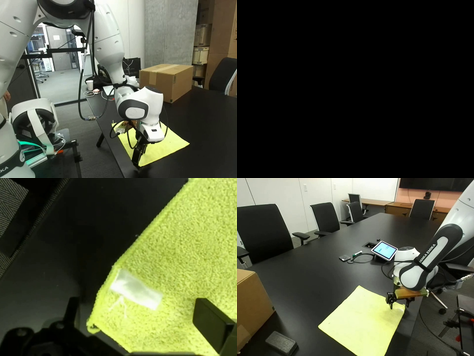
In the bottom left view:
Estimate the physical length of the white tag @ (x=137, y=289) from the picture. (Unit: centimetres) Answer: 3.9 cm
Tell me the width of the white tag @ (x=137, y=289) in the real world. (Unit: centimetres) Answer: 1.7 cm
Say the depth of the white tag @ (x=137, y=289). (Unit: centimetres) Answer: 16.2 cm
